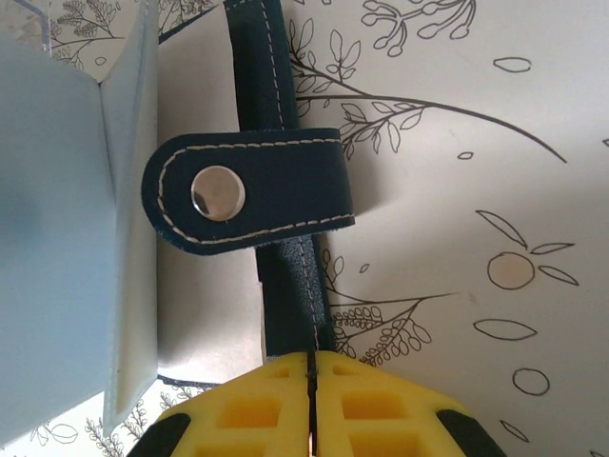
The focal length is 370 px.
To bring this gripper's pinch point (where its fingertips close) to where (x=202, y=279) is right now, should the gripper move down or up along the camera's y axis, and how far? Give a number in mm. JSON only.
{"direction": "up", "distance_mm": 21}

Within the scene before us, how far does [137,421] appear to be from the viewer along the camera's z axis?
135 mm

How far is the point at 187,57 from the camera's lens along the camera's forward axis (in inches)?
4.18

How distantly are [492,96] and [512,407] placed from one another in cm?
6.5

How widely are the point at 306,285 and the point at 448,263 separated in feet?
0.110

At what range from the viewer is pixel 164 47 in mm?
116

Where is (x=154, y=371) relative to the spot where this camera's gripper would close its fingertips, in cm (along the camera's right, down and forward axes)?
(-4.7, 0.7, 1.7)

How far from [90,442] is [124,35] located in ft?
0.519

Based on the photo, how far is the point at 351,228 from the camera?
92 millimetres

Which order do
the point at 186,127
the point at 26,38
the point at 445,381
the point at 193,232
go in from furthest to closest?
the point at 26,38
the point at 186,127
the point at 445,381
the point at 193,232

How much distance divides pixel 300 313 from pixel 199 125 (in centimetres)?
5.8

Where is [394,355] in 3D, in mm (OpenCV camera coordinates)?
(21, 30, 88)

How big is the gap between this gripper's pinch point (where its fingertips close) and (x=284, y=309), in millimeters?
16

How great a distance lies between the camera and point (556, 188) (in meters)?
0.071

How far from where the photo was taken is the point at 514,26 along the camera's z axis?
74 millimetres

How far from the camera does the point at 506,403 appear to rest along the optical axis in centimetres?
7.7

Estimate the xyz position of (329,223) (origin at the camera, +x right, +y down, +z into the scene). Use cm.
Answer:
(0.5, -0.1, 7.9)

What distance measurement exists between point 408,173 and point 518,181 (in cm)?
2.2

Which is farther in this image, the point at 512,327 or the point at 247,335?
the point at 247,335

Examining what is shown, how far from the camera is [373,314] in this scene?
90mm

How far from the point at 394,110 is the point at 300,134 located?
25 millimetres

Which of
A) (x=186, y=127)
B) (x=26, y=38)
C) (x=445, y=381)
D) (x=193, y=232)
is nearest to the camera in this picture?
(x=193, y=232)

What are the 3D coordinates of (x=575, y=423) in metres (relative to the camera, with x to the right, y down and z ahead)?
(0.052, 0.038, 0.071)

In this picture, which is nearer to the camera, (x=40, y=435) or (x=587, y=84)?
(x=587, y=84)

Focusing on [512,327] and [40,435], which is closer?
[512,327]

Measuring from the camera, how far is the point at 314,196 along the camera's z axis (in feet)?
0.253

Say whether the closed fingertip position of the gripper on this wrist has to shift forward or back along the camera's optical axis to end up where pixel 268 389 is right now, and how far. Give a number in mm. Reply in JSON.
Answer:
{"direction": "back", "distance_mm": 22}
